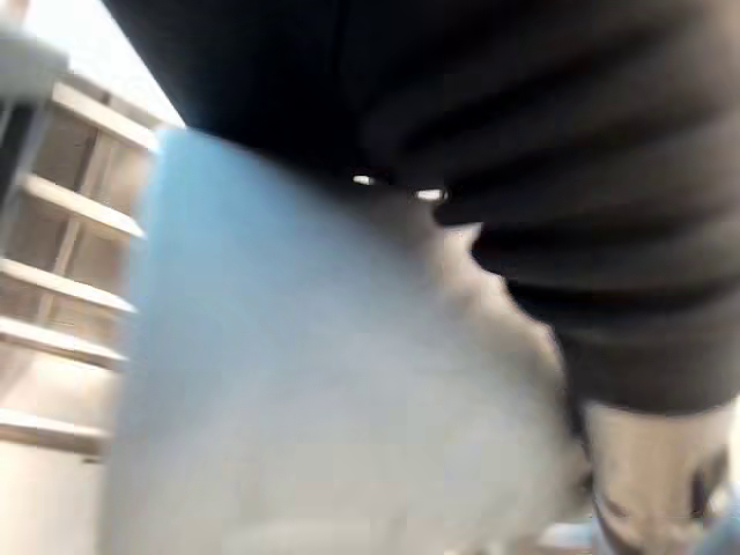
**Farther one, the surface at column 126, row 35 or the surface at column 591, row 365?
A. the surface at column 591, row 365 B. the surface at column 126, row 35**
A. the surface at column 591, row 365

**Tell me how far into the scene the surface at column 686, row 174 sits, measured from the camera.
A. 2.5 inches B. 1.2 inches**
A. 2.5 inches

**Give an estimate of the distance between the surface at column 126, row 35 and the cup @ column 289, row 394.
A. 2.9 inches B. 0.8 inches C. 1.5 inches**
A. 2.9 inches

**Range to the cup @ column 289, row 394?
A. 2.0 inches B. 3.0 inches C. 4.6 inches**
B. 3.0 inches

**What's the 3D distance the surface at column 591, row 365 to the surface at column 688, row 523?
A. 1.6 inches B. 9.5 inches C. 5.3 inches D. 2.9 inches**
A. 1.6 inches

